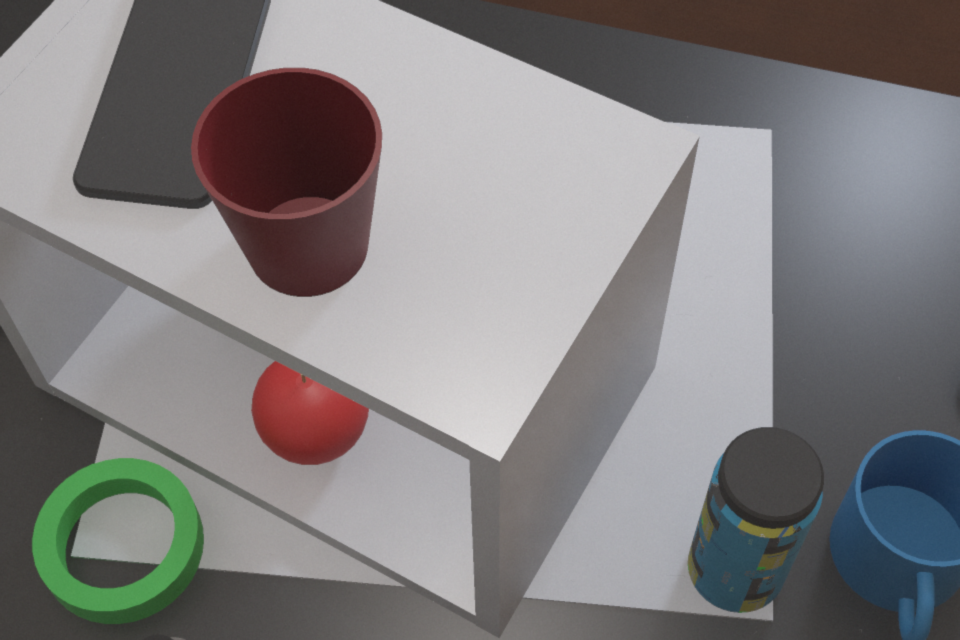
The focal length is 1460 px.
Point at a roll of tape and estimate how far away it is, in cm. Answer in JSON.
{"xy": [94, 491], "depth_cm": 96.0}
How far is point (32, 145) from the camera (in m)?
0.799
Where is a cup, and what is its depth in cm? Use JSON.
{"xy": [293, 168], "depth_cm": 75.7}
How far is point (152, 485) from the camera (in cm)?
95.3
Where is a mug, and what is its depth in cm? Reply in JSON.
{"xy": [908, 520], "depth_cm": 95.9}
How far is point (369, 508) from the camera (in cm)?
95.0
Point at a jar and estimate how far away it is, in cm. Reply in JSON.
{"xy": [755, 518], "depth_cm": 80.6}
